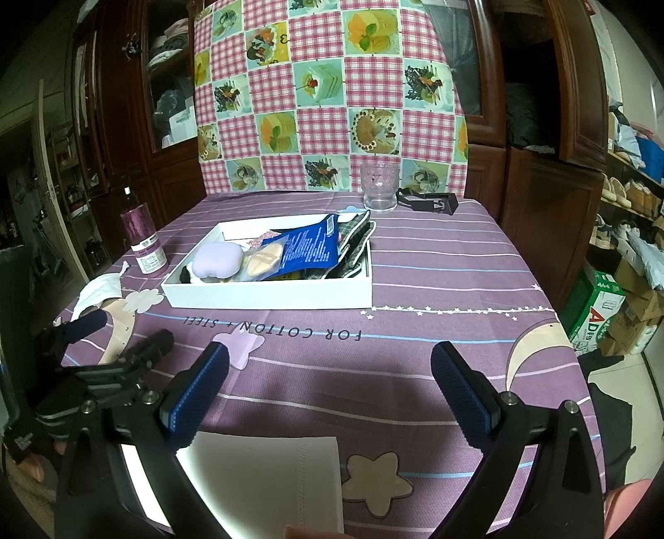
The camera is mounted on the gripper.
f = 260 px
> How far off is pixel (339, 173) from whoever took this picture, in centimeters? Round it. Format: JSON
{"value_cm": 62}
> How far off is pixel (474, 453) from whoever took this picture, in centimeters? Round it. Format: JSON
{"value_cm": 13}
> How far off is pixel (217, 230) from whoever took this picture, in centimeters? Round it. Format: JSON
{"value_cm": 43}
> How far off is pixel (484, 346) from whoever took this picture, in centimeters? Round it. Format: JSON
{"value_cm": 21}
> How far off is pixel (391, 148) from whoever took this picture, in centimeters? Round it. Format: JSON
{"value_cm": 53}
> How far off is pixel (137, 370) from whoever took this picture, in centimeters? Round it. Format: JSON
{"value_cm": 12}
